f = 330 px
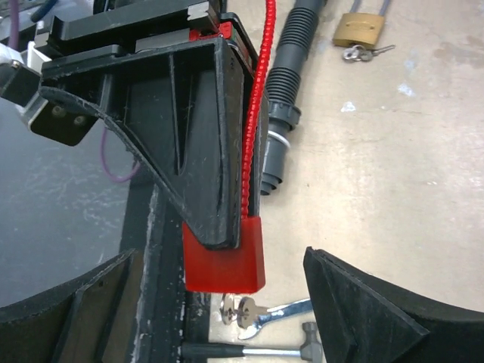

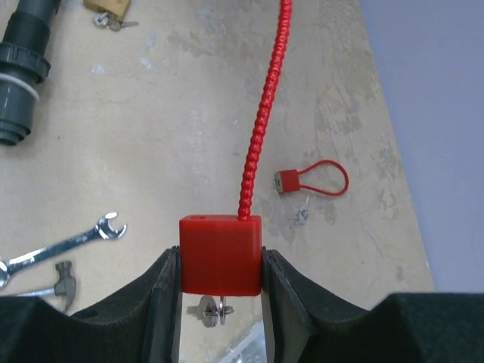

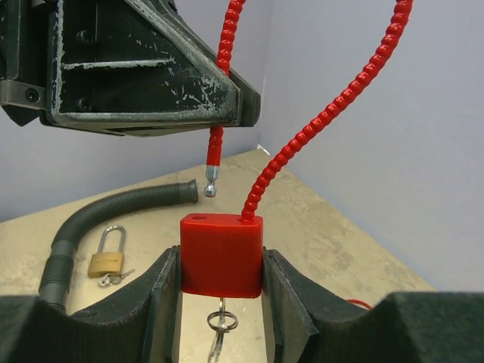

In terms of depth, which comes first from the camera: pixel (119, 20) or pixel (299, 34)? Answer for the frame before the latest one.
pixel (119, 20)
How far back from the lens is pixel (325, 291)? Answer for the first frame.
approx. 118 mm
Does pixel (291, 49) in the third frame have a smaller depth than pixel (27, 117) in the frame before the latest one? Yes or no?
no
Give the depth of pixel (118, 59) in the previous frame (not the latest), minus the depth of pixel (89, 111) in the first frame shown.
328 mm
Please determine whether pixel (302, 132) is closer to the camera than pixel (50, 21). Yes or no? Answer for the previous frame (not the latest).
no
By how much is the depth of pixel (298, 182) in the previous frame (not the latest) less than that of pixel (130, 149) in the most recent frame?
273 mm
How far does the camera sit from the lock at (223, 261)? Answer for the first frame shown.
approx. 133 mm
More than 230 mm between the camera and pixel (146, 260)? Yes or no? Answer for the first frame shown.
yes
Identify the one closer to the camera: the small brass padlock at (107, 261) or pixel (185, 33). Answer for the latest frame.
pixel (185, 33)
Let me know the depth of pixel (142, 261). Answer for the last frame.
approx. 612 mm
